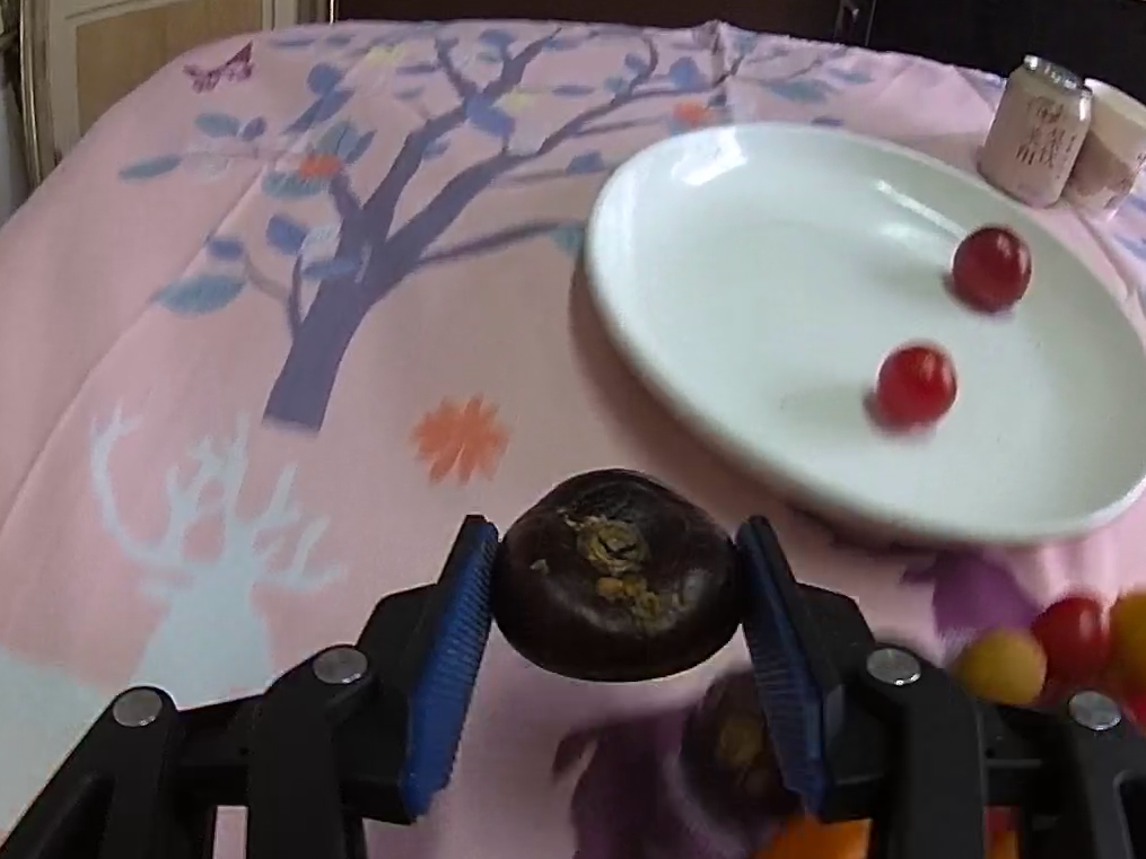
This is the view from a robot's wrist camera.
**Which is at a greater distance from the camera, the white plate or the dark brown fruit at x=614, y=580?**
The white plate

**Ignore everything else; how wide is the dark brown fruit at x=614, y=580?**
1.5 inches

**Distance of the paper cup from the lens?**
14.1 inches

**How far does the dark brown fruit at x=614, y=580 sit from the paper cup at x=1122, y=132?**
18.5 inches

